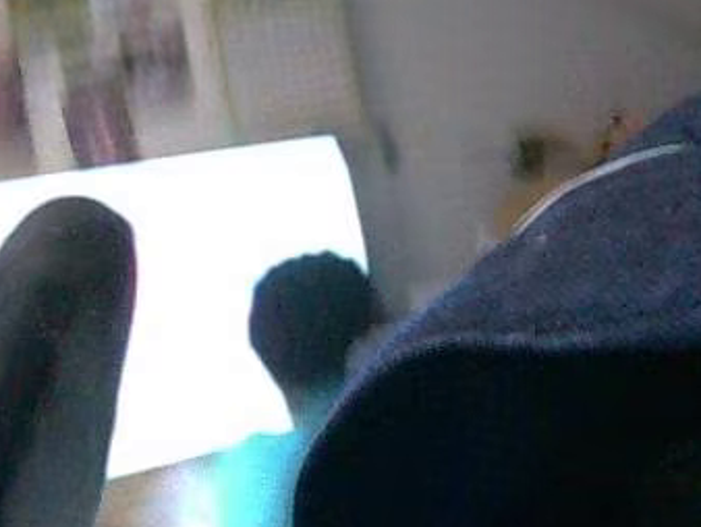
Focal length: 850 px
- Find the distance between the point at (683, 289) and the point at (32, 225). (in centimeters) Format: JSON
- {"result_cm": 6.2}
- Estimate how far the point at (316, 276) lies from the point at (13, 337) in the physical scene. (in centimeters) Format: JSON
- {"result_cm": 89.7}
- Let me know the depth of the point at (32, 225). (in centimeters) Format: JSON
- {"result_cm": 8.1}
